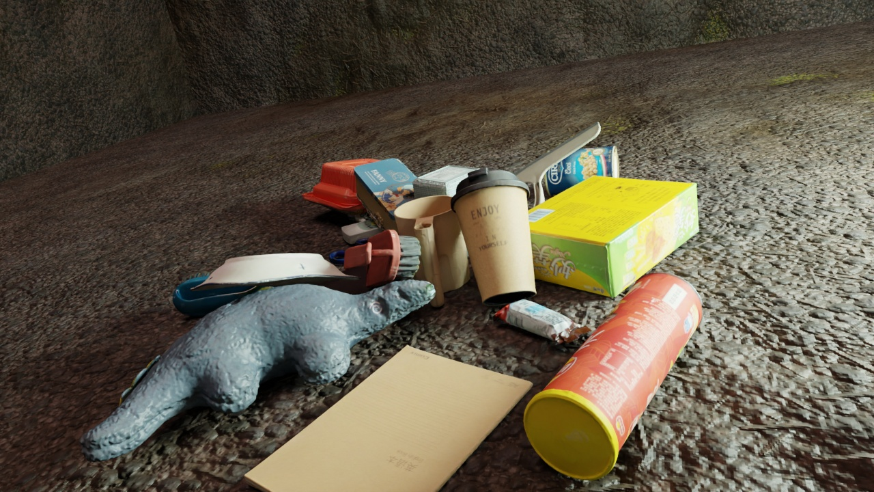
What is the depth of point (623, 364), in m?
0.480
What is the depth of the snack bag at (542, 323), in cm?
64.8
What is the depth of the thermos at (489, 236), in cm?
71.2
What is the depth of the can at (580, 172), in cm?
101.9
